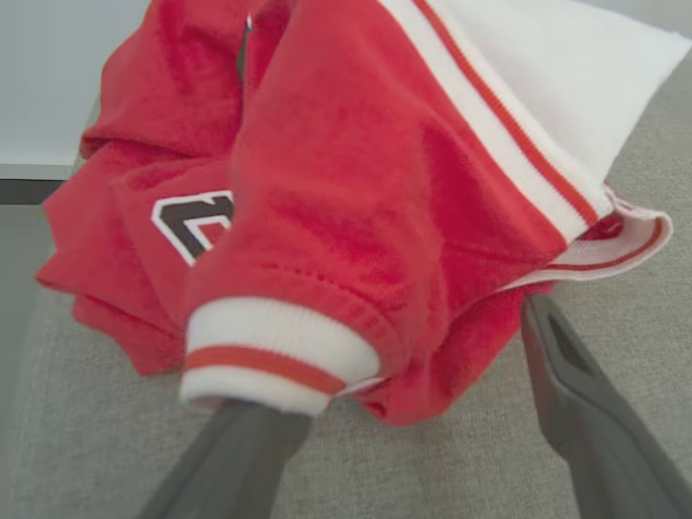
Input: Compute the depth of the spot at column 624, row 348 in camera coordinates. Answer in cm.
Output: approximately 14 centimetres
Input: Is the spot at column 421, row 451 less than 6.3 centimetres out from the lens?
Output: nope
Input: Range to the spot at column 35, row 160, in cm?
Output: approximately 58 centimetres
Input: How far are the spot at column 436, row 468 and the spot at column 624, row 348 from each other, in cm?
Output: approximately 7 centimetres
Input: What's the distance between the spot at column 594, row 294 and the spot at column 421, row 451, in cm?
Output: approximately 8 centimetres
